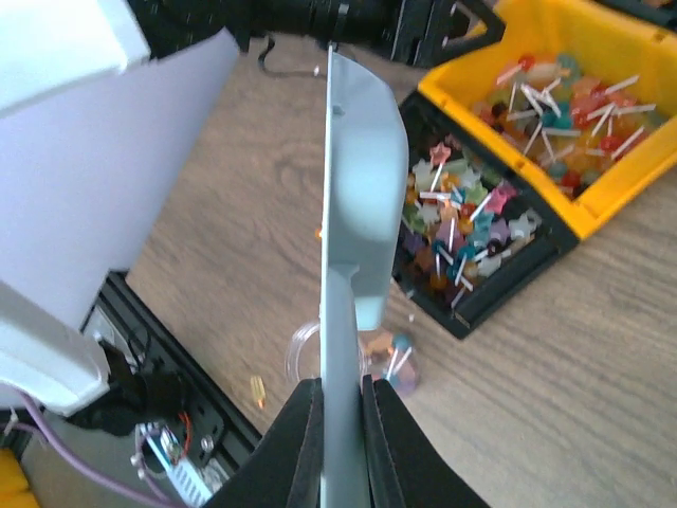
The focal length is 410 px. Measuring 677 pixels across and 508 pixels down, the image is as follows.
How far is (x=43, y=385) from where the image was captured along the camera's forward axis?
0.374 metres

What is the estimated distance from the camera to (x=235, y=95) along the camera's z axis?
64.7cm

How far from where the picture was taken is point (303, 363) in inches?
17.85

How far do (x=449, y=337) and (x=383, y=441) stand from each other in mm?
325

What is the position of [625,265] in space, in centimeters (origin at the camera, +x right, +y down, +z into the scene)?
(22.0, 0.8, 31.1)

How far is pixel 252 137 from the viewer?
23.53 inches

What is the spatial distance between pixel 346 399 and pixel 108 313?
0.729m

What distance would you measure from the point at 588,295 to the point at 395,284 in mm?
167

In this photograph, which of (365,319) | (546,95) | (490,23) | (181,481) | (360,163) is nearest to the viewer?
(360,163)

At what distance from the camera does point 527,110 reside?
1.215 ft

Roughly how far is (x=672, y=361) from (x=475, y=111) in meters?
0.256

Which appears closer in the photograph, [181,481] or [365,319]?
[365,319]

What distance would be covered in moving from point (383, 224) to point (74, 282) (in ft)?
2.419

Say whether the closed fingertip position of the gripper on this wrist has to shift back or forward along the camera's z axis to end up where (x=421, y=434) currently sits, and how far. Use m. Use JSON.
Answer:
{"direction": "back", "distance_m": 0.028}

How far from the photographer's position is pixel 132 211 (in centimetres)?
71.4

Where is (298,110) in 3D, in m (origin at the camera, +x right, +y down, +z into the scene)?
(-0.051, -0.193, 0.556)

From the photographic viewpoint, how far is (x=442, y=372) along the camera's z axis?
36.8cm

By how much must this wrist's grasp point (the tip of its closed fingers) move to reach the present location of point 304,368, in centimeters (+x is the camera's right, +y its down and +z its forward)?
(-3.7, 9.1, 35.6)

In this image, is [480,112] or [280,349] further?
[280,349]

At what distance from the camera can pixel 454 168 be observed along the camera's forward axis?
404mm

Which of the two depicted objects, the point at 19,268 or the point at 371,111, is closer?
the point at 371,111

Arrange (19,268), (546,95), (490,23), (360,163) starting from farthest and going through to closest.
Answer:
(19,268), (546,95), (490,23), (360,163)

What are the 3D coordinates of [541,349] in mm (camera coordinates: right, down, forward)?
(164, 77, 329)

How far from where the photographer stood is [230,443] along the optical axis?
1.574 ft

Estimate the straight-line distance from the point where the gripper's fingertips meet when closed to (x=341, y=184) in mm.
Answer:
56

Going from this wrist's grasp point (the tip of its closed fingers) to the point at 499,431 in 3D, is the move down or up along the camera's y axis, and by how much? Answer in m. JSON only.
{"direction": "down", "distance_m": 0.109}

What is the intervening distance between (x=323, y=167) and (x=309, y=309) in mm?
173
